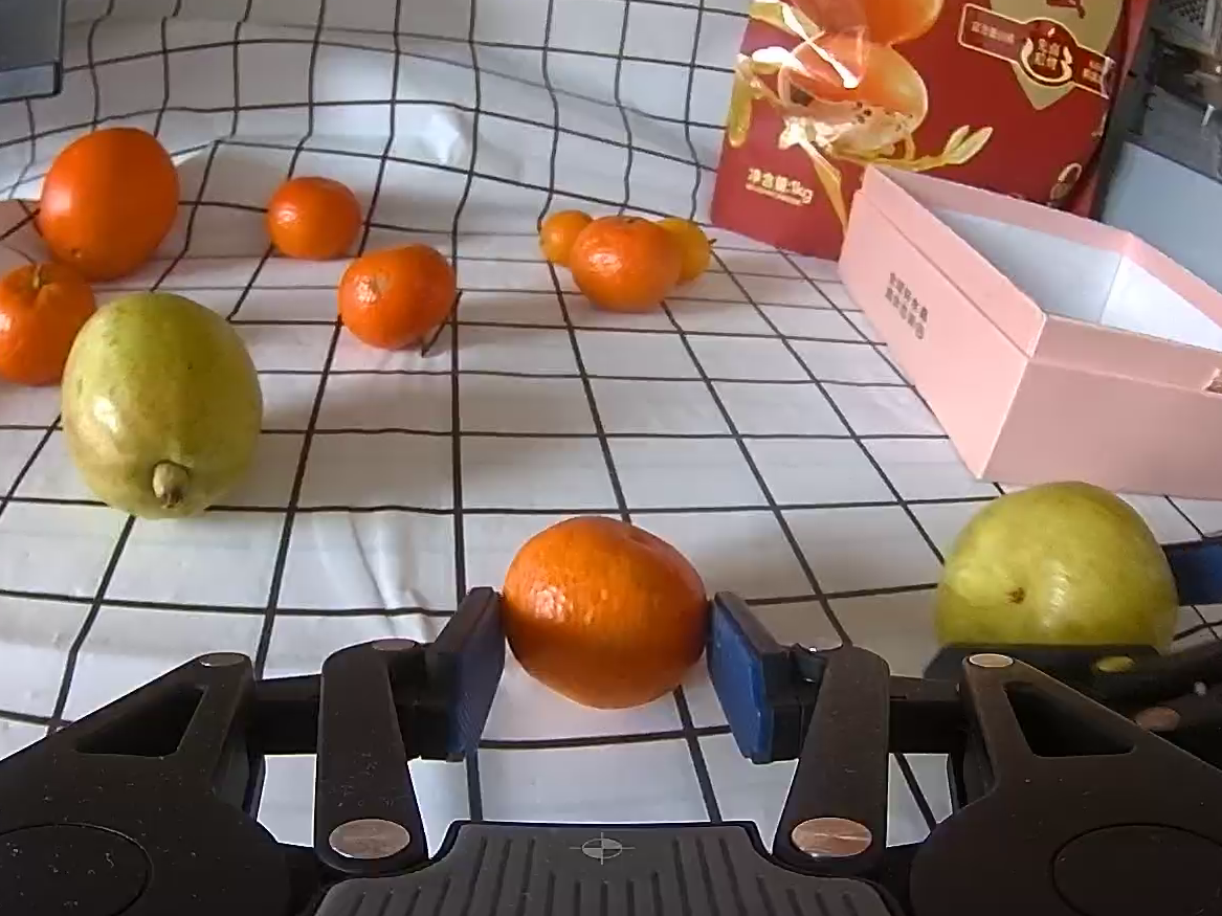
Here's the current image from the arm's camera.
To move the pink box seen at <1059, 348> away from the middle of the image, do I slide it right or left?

Right.

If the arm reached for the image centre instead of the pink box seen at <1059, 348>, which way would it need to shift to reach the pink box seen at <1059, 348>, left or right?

Right.

